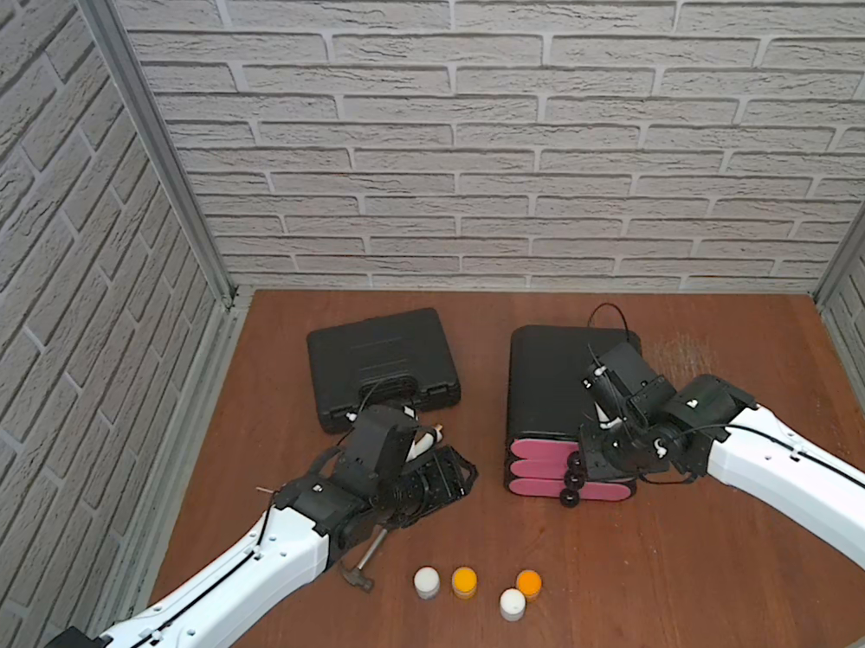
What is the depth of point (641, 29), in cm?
88.1
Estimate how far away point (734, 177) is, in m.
1.074
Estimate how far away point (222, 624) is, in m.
0.470
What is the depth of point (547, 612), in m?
0.856
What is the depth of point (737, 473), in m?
0.533
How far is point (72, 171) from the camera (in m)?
0.813
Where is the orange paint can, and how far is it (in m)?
(528, 581), 0.856 m
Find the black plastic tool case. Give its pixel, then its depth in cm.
(412, 349), 107.6 cm
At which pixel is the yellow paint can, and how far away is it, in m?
(464, 583), 0.845 m
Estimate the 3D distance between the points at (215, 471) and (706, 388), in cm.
77.6
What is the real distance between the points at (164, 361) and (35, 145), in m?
0.401
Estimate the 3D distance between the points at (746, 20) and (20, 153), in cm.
93.8
